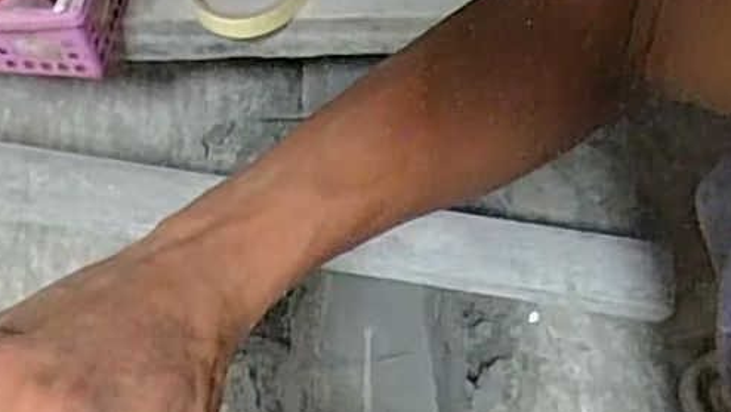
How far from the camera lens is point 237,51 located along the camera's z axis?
1.990ft

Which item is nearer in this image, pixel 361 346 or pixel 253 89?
pixel 361 346

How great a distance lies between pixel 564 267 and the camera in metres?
0.597

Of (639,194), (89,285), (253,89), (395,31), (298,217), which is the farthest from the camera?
(253,89)

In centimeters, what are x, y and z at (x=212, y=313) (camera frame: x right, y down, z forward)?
(-5.0, 3.5, 27.8)

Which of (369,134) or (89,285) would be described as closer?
(89,285)

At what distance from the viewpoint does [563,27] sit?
0.328 m

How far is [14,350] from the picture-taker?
0.778 ft

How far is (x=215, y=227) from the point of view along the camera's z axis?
0.294 m

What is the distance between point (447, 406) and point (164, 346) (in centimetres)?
35.5

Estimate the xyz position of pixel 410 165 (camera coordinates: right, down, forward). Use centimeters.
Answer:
(1.7, -1.5, 31.7)

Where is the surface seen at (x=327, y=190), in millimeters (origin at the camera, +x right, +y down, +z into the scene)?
(-14, -6, 305)

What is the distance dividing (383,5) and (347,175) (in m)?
0.297

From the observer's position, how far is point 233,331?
283 mm

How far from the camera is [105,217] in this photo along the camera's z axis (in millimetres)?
592

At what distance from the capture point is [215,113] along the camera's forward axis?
77.1cm

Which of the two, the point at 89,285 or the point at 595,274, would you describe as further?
the point at 595,274

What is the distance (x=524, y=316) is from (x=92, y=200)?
336 millimetres

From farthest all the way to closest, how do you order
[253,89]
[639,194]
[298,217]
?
[253,89] > [639,194] > [298,217]

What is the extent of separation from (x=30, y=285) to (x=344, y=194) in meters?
0.487

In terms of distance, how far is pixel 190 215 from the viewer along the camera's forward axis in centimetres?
30.2

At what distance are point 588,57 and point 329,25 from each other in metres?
0.285

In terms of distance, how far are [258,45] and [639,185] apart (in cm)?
33.7
